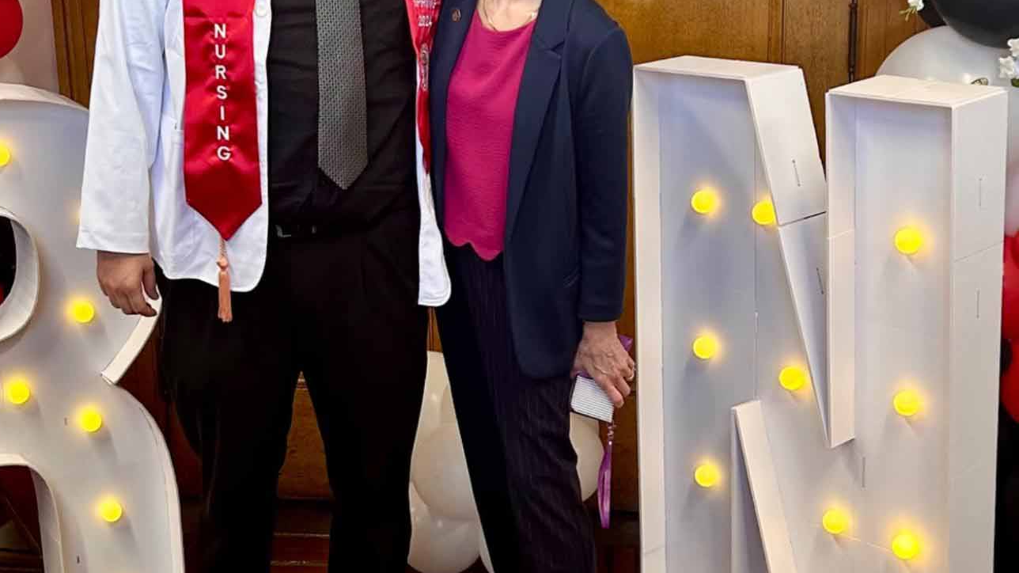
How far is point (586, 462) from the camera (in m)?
2.981
